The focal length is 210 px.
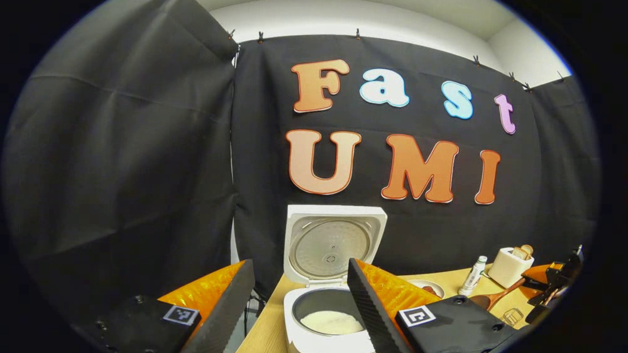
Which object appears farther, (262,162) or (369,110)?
(262,162)

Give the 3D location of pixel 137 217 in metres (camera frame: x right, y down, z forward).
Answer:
(-0.483, 0.124, 0.384)

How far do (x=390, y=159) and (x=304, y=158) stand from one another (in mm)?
384

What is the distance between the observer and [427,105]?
80.0 cm

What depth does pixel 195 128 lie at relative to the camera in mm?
655

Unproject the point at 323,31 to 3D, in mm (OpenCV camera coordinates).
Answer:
(79, -991, 905)

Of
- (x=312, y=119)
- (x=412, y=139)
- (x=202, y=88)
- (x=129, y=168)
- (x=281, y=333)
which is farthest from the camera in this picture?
(x=312, y=119)

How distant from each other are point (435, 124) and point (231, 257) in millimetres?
1301

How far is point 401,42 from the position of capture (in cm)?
82.1

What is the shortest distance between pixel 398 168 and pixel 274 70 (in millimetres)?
850

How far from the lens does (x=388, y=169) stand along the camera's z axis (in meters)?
0.831

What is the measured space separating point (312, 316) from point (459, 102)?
1.192m

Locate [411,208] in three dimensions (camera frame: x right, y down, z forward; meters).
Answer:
(0.435, 0.156, 0.810)

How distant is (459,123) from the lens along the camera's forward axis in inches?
30.21

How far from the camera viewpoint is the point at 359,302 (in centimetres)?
10.4

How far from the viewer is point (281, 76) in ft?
3.043

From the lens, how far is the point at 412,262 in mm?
795

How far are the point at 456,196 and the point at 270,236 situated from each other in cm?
94.5

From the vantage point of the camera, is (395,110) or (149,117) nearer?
(149,117)

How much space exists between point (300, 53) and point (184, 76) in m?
0.655

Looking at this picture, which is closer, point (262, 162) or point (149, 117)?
point (149, 117)

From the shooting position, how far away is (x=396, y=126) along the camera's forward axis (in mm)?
828

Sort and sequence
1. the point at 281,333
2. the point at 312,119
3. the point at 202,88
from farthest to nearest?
the point at 312,119, the point at 202,88, the point at 281,333
